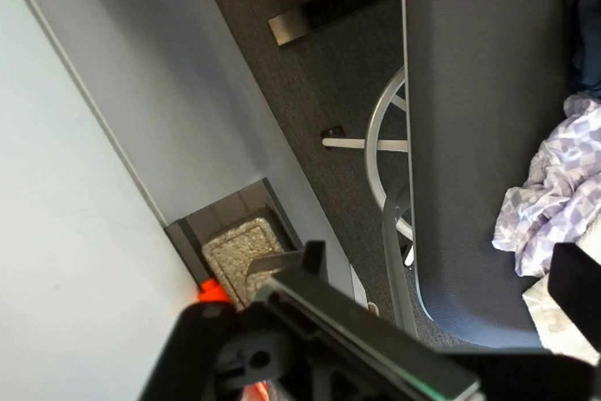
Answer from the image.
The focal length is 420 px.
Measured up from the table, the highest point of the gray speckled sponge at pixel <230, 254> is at 191 mm.
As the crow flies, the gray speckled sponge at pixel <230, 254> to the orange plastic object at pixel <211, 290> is 29 mm.
